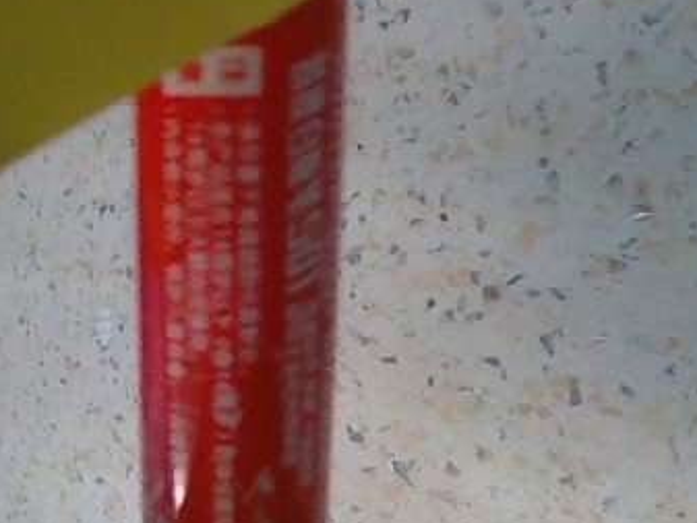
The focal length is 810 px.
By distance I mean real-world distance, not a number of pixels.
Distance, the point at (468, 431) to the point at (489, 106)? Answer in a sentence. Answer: The distance of the point at (468, 431) from the point at (489, 106) is about 56 millimetres.
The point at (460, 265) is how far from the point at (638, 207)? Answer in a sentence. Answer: The distance separating the point at (638, 207) and the point at (460, 265) is roughly 31 millimetres.
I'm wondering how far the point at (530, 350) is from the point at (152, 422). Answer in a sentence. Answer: The point at (530, 350) lies at a distance from the point at (152, 422) of about 92 millimetres.
